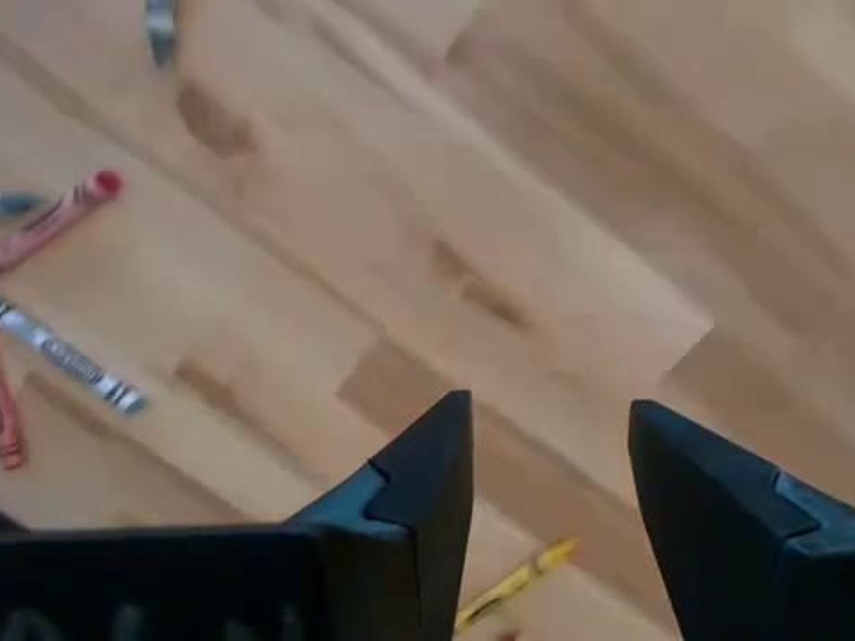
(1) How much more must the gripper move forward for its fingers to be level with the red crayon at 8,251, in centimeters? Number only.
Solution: 14.6
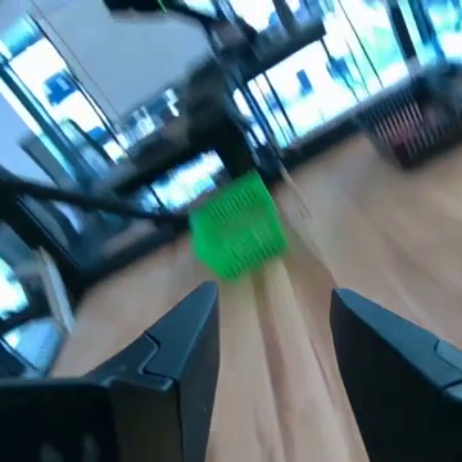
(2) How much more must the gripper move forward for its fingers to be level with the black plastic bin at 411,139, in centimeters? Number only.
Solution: 38.5
